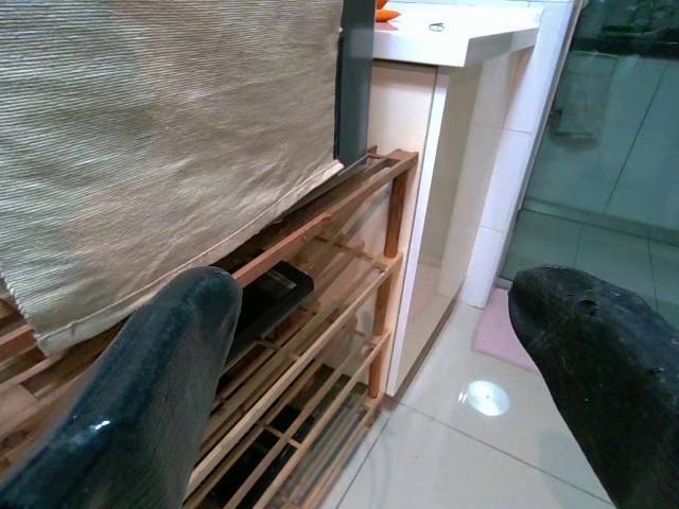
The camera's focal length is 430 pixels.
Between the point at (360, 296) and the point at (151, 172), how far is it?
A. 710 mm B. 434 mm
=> B
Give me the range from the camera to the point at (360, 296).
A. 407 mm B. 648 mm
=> B
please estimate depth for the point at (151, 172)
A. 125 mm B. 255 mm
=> B
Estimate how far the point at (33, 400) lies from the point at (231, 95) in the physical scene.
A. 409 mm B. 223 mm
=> B
